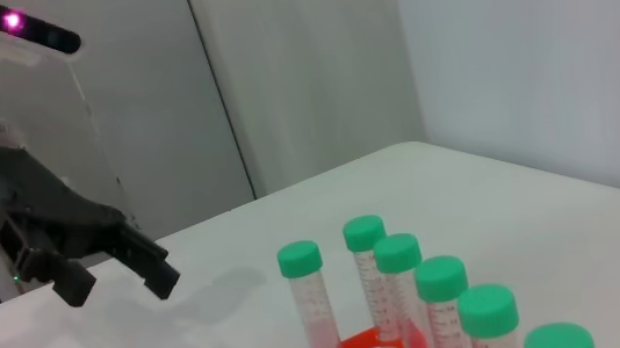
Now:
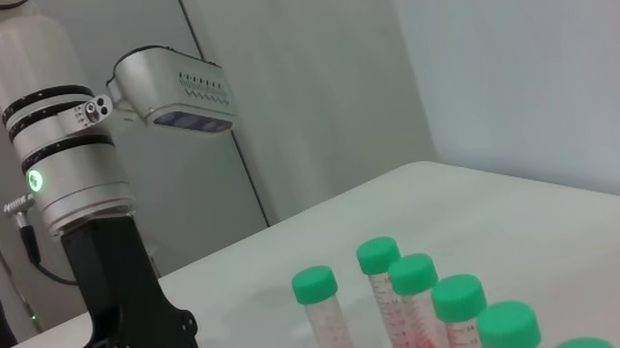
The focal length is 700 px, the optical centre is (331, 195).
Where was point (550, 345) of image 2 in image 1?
[527, 328]
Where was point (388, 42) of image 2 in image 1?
[385, 19]
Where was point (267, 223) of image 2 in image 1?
[255, 195]
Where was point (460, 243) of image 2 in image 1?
[446, 224]
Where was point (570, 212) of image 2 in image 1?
[556, 199]
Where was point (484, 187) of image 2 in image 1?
[473, 170]
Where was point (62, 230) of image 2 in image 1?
moved
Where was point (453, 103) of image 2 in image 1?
[446, 85]
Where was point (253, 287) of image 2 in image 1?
[238, 258]
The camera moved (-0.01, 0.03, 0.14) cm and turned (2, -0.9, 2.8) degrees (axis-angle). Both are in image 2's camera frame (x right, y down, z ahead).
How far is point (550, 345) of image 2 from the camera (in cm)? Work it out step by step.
In image 1: (527, 328)
Lens distortion: small
Corrected for the turn = (527, 328) rotated by (-2, 0.9, -2.8) degrees = (547, 344)
Shift in x = 547 - 550 = -3 px, too small to triangulate
Depth ≈ 43.3 cm
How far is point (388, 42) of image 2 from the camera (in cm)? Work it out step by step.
In image 1: (385, 19)
Lens distortion: small
Corrected for the turn = (385, 19) rotated by (-2, 0.9, -2.8) degrees = (388, 42)
Shift in x = 388 - 388 = 0 px, too small to triangulate
Depth ≈ 113.7 cm
